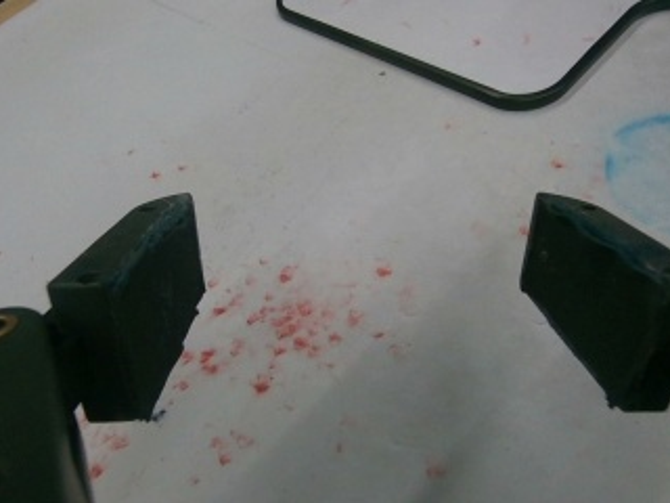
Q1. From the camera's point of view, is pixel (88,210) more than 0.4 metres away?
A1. no

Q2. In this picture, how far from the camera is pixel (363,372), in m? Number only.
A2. 0.129

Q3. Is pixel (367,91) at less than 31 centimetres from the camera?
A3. yes

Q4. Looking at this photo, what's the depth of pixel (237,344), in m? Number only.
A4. 0.143

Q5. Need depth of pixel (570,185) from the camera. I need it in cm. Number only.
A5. 14.6

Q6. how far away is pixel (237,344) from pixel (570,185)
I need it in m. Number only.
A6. 0.118

